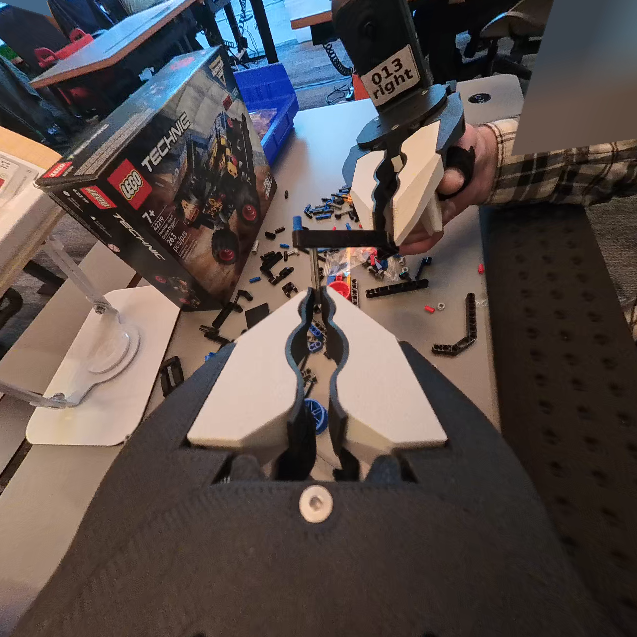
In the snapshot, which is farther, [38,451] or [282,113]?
[282,113]

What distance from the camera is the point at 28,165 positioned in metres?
0.268

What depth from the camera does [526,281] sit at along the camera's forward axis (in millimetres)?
262

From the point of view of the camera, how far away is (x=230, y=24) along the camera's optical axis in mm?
2785

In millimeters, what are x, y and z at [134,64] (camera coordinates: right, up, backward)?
(-1206, 1667, -1751)

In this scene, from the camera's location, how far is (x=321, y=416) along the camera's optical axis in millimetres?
249

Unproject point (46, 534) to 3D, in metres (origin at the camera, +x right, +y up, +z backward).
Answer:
(-0.269, -0.214, -0.264)

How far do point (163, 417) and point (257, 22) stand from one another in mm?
1695

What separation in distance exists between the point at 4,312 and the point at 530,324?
1.543 metres

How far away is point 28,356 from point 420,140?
58.6 centimetres

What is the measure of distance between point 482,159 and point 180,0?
300.5 cm

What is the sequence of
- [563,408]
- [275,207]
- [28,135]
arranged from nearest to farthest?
[563,408]
[275,207]
[28,135]

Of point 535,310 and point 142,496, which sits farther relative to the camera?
point 535,310

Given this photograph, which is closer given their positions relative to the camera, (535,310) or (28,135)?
(535,310)

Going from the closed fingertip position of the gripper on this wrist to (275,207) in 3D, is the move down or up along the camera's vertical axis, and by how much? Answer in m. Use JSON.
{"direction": "up", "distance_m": 0.172}

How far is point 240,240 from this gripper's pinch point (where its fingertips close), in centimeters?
27.3

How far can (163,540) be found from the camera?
4.5cm

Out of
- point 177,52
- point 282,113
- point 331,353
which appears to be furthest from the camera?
point 177,52

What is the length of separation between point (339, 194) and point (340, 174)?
0.061 m

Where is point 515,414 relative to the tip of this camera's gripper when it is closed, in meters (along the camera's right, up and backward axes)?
(0.157, -0.092, -0.061)

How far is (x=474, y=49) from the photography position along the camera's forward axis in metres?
1.536

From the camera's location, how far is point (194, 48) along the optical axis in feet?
8.091

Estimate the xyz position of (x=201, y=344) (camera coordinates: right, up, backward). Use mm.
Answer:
(-149, -33, -341)

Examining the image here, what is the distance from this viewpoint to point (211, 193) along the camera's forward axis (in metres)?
0.320

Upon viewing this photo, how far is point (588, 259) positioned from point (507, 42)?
273.2 centimetres

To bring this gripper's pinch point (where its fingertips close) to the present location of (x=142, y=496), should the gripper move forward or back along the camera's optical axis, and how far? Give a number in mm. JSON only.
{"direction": "back", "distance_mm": 98}

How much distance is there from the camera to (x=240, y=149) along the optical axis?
1.209 feet
